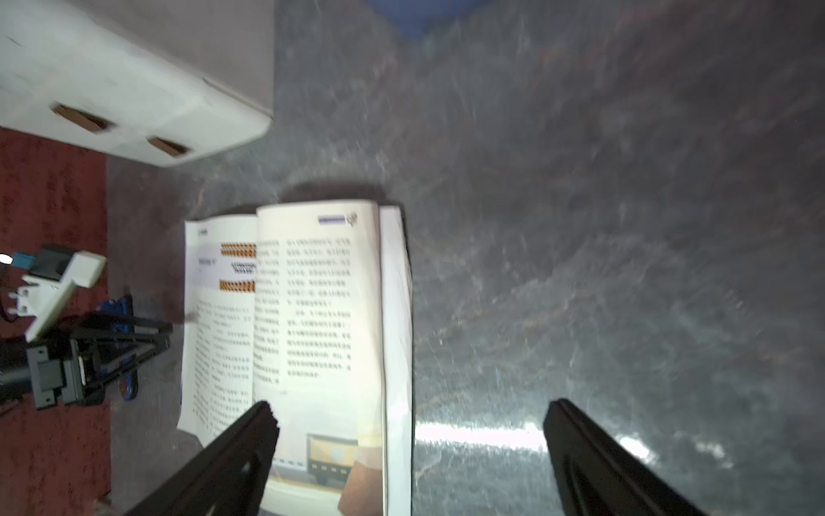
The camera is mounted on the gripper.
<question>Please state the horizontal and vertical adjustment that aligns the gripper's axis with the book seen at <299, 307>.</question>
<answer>105 mm to the left and 77 mm down</answer>
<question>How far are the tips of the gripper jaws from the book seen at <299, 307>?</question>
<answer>roughly 208 mm</answer>
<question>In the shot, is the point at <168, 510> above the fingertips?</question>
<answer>no</answer>
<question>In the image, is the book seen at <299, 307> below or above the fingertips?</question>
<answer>above</answer>
